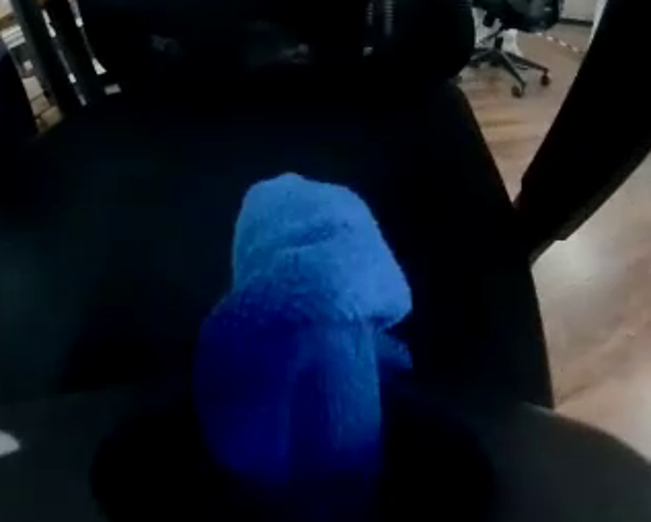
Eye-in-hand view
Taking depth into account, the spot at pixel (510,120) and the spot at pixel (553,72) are 889 mm apart.
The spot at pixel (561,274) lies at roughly 798 mm from the camera.
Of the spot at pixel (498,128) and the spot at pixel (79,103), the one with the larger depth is the spot at pixel (498,128).
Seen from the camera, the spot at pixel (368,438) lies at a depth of 72 mm.
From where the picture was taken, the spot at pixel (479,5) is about 1171 mm away.
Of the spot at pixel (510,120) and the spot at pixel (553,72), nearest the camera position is the spot at pixel (510,120).
